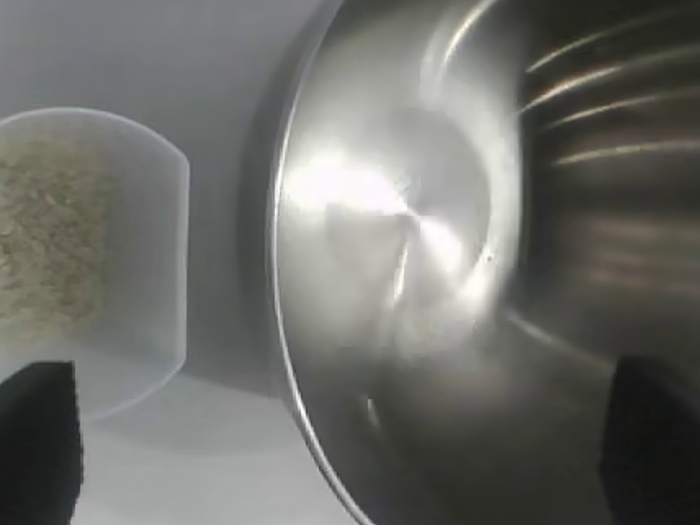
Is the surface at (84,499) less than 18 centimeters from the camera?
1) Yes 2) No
2
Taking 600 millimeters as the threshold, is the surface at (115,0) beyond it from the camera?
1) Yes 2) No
2
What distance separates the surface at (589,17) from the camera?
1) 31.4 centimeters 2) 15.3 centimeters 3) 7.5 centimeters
1
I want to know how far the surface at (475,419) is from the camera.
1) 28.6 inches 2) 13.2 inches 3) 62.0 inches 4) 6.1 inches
2
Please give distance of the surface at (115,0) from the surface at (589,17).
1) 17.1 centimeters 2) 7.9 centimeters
1
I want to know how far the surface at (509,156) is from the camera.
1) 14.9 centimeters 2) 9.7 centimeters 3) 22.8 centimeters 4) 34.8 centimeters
4
